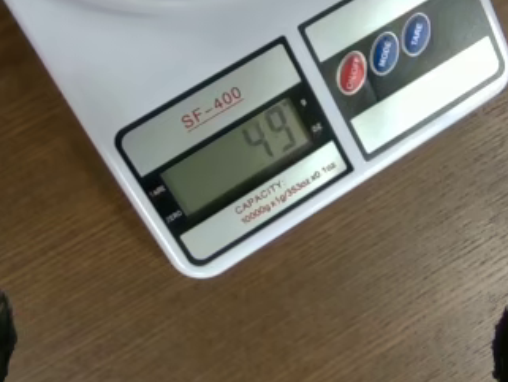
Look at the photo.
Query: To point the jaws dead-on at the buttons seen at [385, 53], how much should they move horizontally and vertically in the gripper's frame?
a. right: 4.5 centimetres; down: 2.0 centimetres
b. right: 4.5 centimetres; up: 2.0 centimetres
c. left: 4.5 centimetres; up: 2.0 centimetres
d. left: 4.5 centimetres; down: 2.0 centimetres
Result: b
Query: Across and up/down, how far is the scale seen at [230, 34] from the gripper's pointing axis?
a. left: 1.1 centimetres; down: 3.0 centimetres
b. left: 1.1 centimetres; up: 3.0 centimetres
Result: b
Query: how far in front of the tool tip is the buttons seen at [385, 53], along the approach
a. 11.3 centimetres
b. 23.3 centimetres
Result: a
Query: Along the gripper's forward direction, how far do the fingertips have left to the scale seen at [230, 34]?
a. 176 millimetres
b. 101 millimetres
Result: b
